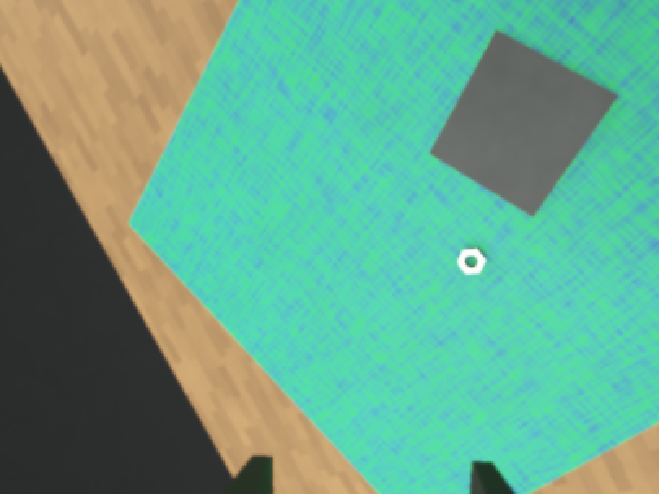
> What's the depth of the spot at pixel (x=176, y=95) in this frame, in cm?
~42.3 cm
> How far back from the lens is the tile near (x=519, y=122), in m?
~0.292 m
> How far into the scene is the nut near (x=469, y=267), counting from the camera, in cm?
~32.2 cm
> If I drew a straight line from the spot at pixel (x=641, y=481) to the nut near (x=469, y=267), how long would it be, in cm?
~19.8 cm
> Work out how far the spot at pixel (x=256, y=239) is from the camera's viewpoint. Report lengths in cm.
~41.5 cm
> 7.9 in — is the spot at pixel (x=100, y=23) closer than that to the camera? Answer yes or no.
no
